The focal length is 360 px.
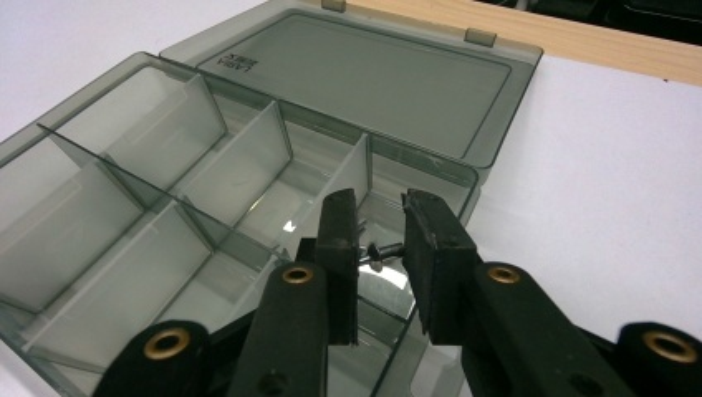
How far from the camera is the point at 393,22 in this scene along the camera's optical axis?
26.8 centimetres

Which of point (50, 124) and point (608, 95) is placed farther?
point (608, 95)

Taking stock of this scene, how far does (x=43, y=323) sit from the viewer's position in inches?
6.09

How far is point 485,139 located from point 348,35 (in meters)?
0.14

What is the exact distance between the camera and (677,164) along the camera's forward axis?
0.18m

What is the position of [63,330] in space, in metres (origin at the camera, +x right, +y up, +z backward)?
(-0.092, -0.043, -0.115)

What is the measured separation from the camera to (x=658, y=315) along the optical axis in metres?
0.14

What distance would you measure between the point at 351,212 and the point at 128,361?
0.05 m

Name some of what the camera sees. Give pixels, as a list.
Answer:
- small dark screw (376, 250)

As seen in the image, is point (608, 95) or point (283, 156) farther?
point (608, 95)

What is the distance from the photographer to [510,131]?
0.664ft

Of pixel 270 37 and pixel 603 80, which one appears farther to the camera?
pixel 270 37

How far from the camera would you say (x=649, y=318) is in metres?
0.14

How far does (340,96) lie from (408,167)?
88mm

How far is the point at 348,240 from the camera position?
77 mm

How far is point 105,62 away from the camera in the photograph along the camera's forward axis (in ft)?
0.89

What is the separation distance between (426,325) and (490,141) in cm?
12.8

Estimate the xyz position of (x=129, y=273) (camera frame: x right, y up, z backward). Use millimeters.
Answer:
(-80, -28, -130)
